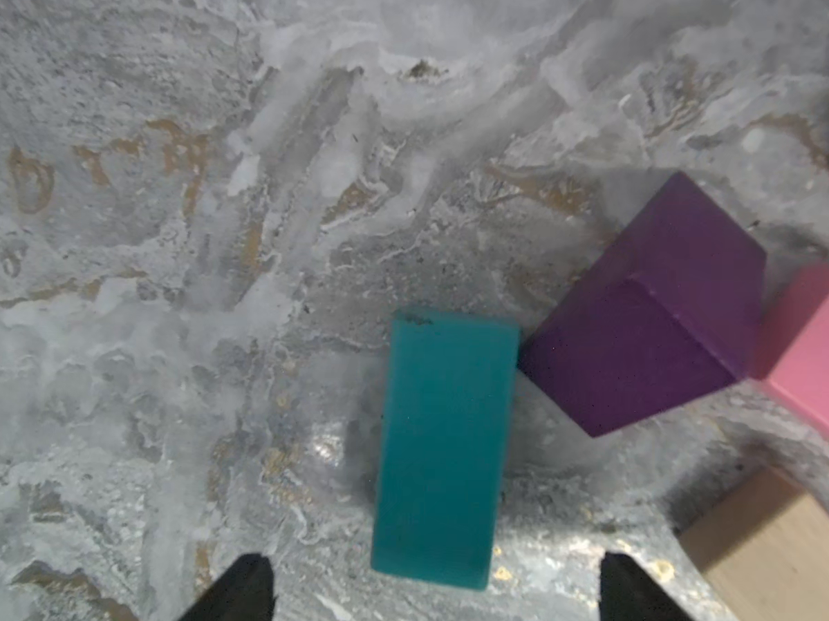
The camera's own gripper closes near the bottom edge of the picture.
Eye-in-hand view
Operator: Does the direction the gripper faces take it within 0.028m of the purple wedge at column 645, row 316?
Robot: no
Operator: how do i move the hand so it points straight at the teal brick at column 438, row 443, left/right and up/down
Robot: 0.000m right, 0.015m up
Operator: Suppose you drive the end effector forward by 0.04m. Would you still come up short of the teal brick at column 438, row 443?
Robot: no
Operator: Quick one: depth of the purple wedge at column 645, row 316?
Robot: 0.090m
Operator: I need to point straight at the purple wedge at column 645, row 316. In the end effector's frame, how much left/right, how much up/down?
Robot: 0.040m right, 0.048m up
